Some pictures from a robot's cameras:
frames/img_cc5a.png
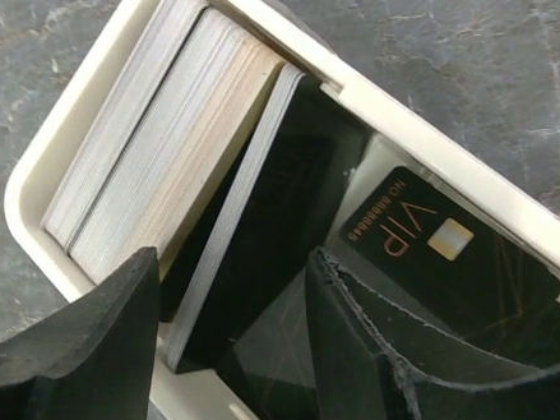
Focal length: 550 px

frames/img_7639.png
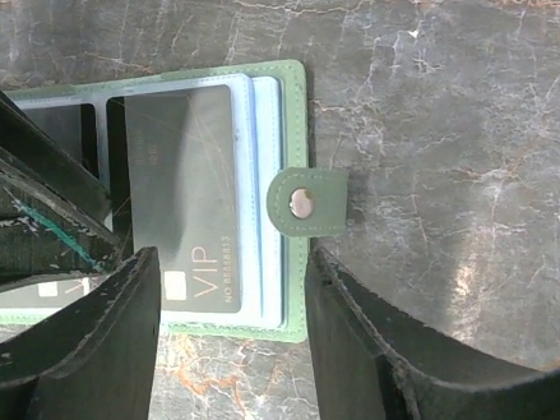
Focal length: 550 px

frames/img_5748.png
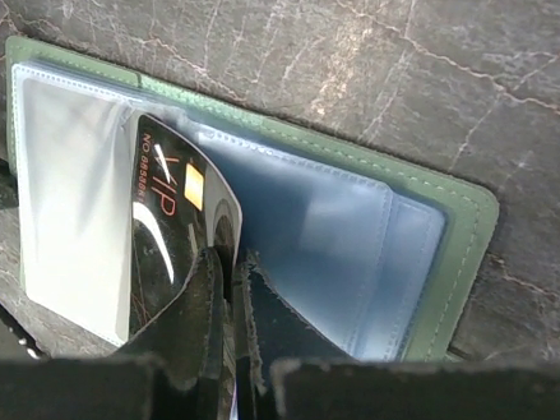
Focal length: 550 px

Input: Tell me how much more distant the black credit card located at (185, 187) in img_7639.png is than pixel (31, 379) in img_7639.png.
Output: The front-to-back separation from pixel (31, 379) in img_7639.png back to the black credit card located at (185, 187) in img_7639.png is 15.2 cm.
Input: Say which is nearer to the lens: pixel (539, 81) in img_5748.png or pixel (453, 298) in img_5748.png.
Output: Weighing pixel (539, 81) in img_5748.png against pixel (453, 298) in img_5748.png for camera distance, the nearer is pixel (539, 81) in img_5748.png.
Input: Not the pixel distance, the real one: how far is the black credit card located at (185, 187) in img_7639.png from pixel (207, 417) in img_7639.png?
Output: The distance separating the black credit card located at (185, 187) in img_7639.png and pixel (207, 417) in img_7639.png is roughly 9.3 cm.
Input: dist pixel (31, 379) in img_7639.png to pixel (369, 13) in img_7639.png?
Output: The actual distance between pixel (31, 379) in img_7639.png and pixel (369, 13) in img_7639.png is close to 17.9 cm.
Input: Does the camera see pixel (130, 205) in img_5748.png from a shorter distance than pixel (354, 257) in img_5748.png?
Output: nope
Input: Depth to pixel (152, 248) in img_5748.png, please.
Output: The camera is separated from pixel (152, 248) in img_5748.png by 16.6 cm.
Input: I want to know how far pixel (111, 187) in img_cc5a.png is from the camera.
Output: The estimated depth of pixel (111, 187) in img_cc5a.png from the camera is 15.4 cm.
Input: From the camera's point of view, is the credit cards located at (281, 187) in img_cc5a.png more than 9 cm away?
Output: yep
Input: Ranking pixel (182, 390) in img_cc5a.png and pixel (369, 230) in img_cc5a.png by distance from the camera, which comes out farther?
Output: In terms of distance to the camera, between pixel (182, 390) in img_cc5a.png and pixel (369, 230) in img_cc5a.png the larger belongs to pixel (369, 230) in img_cc5a.png.
